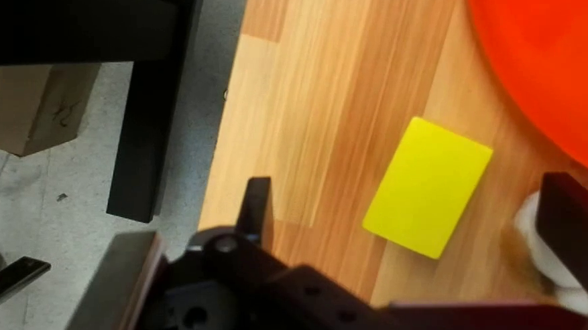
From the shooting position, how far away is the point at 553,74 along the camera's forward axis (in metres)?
0.177

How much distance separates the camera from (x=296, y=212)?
203 mm

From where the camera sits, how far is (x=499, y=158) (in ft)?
0.624

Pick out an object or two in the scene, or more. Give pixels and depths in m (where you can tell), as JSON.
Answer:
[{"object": "yellow block", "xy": [428, 188], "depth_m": 0.156}, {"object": "blurred bear", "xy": [544, 258]}]

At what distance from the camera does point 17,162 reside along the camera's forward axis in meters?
0.834

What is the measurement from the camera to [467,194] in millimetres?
155

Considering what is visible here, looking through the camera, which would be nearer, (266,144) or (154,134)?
(266,144)

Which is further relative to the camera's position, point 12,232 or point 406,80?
point 12,232

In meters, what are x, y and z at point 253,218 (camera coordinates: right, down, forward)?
(-0.010, 0.013, 0.126)

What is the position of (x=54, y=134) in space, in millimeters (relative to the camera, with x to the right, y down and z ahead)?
(-345, -45, 735)

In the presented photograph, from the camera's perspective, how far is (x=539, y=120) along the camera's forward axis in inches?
6.87

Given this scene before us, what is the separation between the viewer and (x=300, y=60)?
0.623 feet

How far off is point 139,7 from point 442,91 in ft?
1.529

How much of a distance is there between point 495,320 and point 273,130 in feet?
0.413

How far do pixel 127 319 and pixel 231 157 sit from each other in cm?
11.8

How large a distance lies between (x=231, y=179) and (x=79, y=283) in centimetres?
77.1

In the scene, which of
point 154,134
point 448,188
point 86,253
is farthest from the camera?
point 86,253

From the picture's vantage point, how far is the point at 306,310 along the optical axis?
0.272 ft
